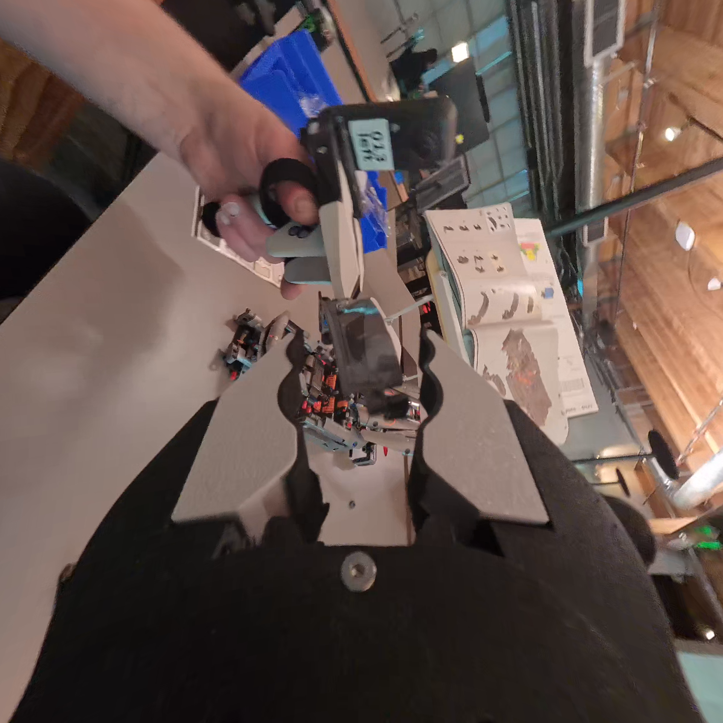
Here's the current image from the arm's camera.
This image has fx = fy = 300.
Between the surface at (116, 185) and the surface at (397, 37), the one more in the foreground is the surface at (116, 185).
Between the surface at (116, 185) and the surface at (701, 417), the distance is six hundred sixty-six centimetres.
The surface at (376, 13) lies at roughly four hundred thirty-six centimetres from the camera.
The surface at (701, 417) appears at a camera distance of four hundred twenty-eight centimetres.
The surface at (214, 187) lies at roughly twenty-three centimetres from the camera.
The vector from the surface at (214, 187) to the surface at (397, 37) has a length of six hundred sixty-four centimetres.
